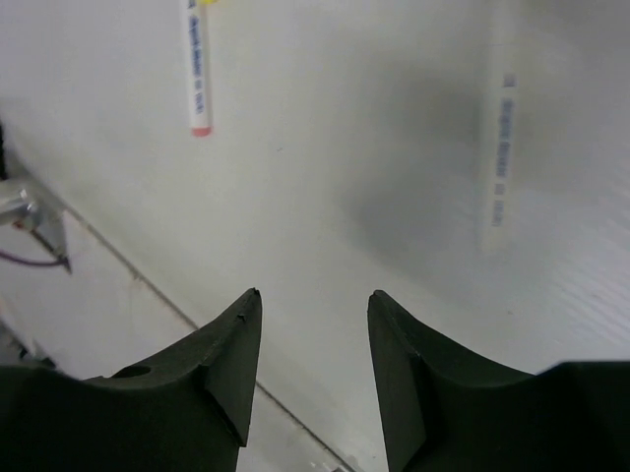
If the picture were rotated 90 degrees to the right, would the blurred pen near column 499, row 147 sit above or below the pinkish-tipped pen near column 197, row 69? below
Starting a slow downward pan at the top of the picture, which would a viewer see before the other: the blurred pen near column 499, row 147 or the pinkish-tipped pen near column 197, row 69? the pinkish-tipped pen
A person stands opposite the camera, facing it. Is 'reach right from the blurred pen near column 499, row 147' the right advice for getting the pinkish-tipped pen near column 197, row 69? yes
